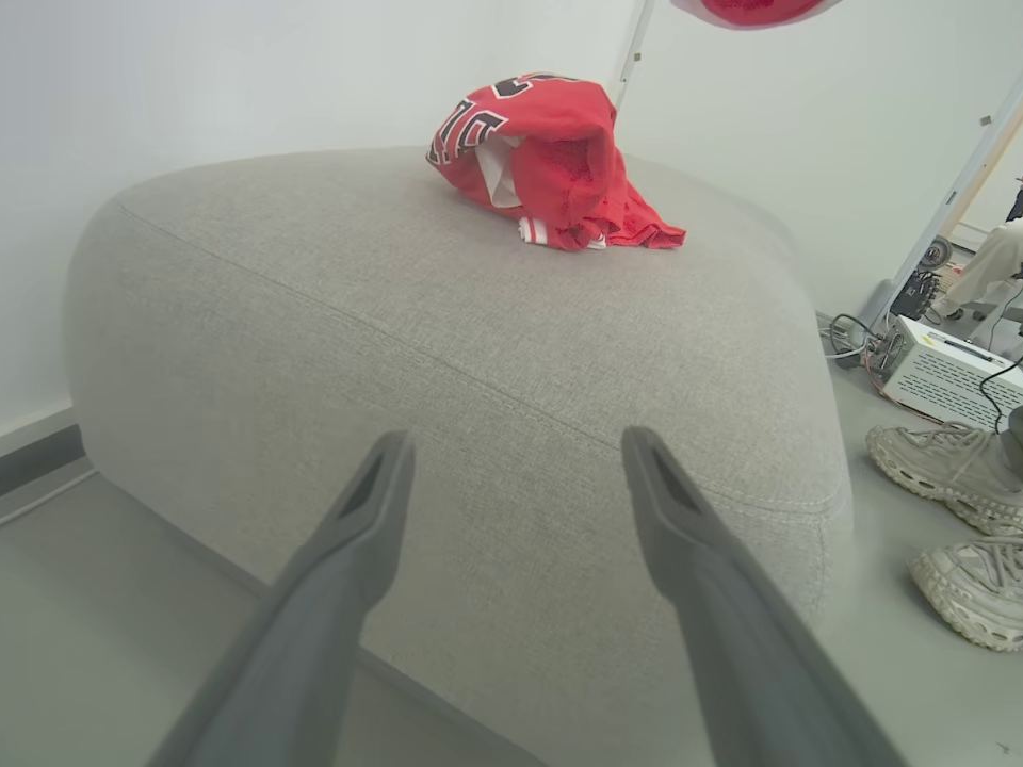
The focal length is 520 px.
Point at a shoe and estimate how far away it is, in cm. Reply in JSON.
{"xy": [945, 461], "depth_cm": 90.4}
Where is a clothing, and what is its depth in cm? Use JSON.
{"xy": [523, 152], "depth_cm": 34.1}
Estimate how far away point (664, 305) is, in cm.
34.4
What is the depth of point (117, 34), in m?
0.412
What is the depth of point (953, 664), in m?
0.615
